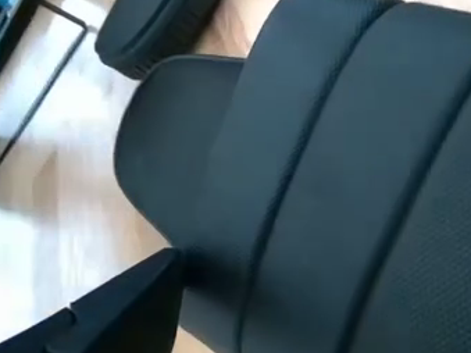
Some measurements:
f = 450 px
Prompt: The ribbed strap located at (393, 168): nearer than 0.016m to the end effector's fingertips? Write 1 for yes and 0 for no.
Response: 0

